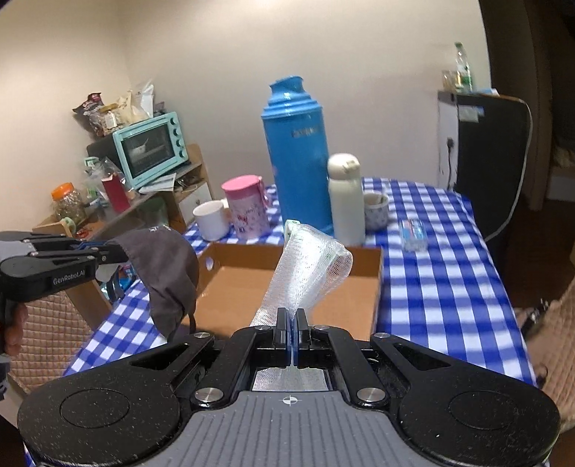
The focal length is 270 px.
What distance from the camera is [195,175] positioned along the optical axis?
1.46 meters

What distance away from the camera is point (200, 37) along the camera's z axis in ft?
3.58

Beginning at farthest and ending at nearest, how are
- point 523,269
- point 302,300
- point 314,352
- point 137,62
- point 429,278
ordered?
point 137,62 → point 523,269 → point 429,278 → point 302,300 → point 314,352

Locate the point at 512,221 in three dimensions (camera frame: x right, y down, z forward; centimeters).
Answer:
(86.4, -6.2, 80.1)

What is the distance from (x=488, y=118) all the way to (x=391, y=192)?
0.47m

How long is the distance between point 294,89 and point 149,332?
0.53m

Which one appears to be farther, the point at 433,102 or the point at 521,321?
the point at 433,102

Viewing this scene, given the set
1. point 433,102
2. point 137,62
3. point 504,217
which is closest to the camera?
point 504,217

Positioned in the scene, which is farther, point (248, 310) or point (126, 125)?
point (126, 125)

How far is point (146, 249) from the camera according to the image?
24.8 centimetres

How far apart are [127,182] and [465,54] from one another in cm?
155.3

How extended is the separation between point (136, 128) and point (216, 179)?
0.55 meters

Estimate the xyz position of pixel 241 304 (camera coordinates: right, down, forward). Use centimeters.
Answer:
(-8.1, 12.5, 46.9)

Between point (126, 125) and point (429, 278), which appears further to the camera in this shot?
point (126, 125)

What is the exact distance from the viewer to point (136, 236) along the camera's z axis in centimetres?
25.0

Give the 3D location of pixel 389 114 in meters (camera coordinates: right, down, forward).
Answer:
(0.444, -0.526, 1.077)

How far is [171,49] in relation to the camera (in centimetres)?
114.9

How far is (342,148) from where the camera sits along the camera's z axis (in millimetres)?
1226

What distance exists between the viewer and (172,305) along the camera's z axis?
9.64 inches

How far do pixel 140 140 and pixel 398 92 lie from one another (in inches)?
46.86

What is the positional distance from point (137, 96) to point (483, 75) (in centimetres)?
170.8

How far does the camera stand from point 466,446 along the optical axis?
0.03 m

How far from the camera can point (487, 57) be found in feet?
2.51
